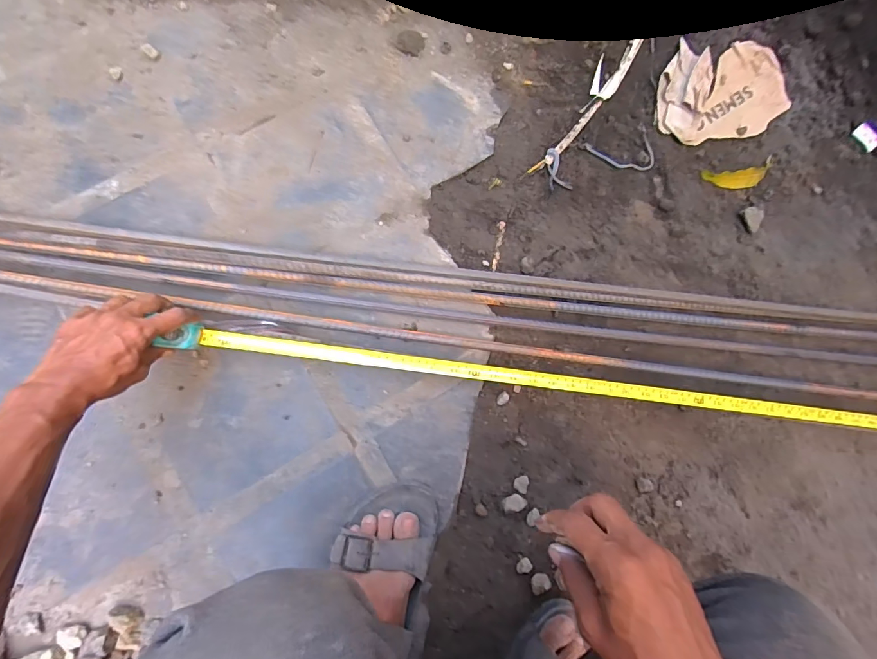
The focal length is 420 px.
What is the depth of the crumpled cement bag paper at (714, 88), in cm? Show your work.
Opposite edges: (656, 100), (790, 101)
Actual size ≈ 20.9 cm
Apparent size = sqrt((790 - 656)^2 + (101 - 100)^2) = 134 px
Distance = focal length * actual size / apparent size = 420 * 20.9 / 134 = 65.5 cm
